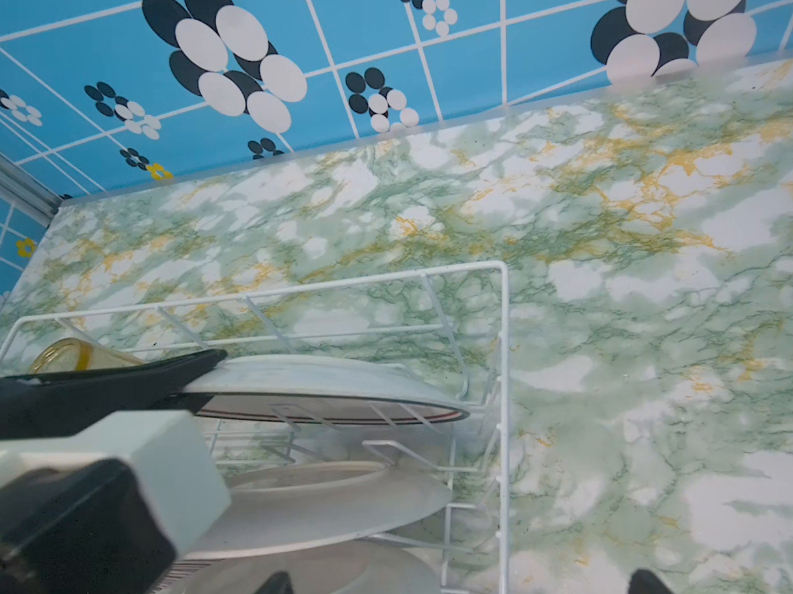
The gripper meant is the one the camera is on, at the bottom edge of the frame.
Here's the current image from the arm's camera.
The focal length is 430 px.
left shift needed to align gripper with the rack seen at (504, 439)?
no
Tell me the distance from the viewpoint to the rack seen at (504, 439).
approx. 22.7 centimetres
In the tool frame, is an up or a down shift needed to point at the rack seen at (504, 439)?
down
